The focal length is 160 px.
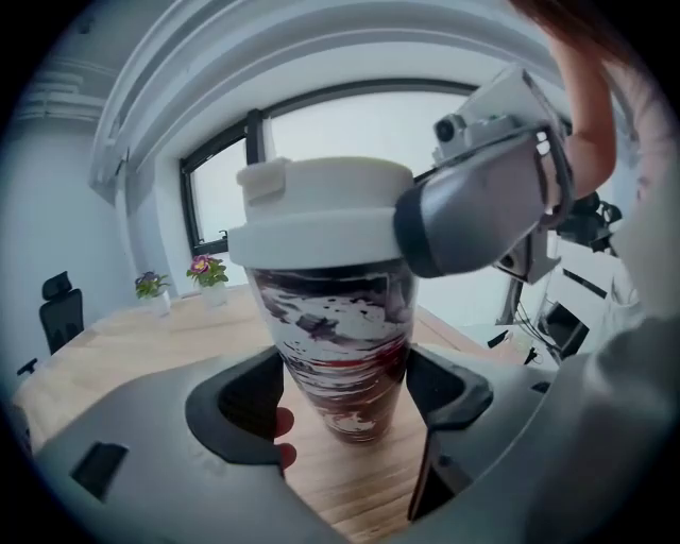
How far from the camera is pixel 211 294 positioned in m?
0.38

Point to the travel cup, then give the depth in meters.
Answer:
(342,350), 0.065 meters

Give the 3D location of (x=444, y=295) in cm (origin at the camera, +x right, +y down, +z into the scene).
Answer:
(65.6, 16.5, 92.7)

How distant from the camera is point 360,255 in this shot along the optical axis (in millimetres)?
50

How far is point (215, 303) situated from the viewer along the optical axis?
39.4 cm

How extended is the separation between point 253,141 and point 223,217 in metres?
0.65

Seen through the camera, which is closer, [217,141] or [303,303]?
[303,303]

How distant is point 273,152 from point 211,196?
67.6 cm

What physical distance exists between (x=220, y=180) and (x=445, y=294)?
1.86 meters

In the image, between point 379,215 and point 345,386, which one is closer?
point 379,215

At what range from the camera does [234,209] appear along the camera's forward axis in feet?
3.50

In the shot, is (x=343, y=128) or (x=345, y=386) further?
(x=343, y=128)

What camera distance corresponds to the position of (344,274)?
0.05 meters

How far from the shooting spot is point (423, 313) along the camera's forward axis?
279 millimetres

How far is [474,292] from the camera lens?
87.7cm

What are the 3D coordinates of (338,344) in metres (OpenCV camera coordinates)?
(-0.002, 0.032, 0.064)

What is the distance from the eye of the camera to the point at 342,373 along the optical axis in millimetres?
72

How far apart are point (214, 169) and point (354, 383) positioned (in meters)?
1.64
